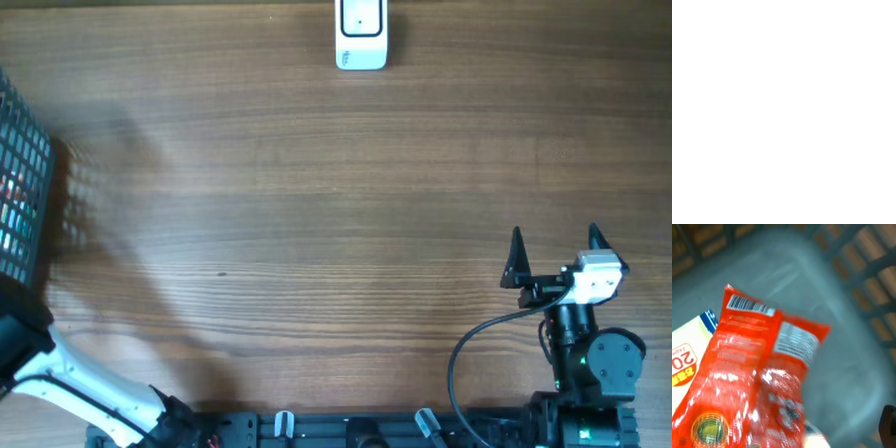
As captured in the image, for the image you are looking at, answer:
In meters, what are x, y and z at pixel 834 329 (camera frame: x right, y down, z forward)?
(0.052, -0.007, 0.244)

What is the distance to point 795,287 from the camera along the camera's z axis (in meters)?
0.240

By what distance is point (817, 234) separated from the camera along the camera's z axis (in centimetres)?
21.4

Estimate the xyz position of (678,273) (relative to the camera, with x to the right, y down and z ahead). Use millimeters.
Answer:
(-98, -58, 202)

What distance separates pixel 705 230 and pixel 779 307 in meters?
0.099

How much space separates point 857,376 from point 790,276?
0.126 metres

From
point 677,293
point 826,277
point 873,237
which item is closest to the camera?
point 873,237

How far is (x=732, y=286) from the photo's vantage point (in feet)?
0.751

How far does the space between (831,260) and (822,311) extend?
0.052 metres

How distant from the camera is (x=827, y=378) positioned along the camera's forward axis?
239 millimetres

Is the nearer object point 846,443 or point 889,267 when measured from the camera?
point 889,267

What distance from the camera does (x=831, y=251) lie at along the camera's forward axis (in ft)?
0.705

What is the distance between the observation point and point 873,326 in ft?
0.754

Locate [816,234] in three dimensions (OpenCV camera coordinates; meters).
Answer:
(0.030, -0.094, 0.215)

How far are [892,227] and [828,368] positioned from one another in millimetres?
139

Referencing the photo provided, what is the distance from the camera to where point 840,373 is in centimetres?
24.1

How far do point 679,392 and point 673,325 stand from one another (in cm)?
7.0

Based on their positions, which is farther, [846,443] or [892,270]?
[846,443]

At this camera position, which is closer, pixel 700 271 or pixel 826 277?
pixel 700 271

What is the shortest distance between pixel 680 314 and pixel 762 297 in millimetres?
84

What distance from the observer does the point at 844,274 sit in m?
0.220

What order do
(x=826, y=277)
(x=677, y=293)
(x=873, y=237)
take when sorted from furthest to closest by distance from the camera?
(x=826, y=277), (x=677, y=293), (x=873, y=237)

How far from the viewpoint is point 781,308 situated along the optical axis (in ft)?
0.774
